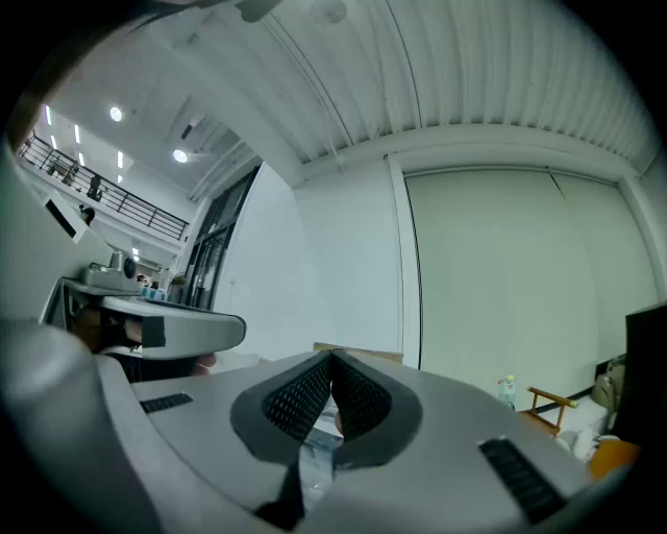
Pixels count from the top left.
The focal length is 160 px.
the spot at pixel (292, 220) depth: 1.68 m
distance camera to the spot at pixel (340, 339): 1.03 m
line length the spot at pixel (292, 220) to the spot at pixel (207, 215): 4.89 m
true distance the spot at pixel (256, 183) to the spot at pixel (274, 332): 2.76 m
deeper object, the spot at pixel (260, 186) vs the spot at pixel (207, 215): The spot at pixel (207, 215)
the spot at pixel (340, 339) → the spot at pixel (316, 346) length: 0.19 m
camera distance difference the spot at pixel (274, 332) vs the spot at pixel (316, 346): 0.21 m
distance camera to the spot at pixel (256, 183): 2.61 m
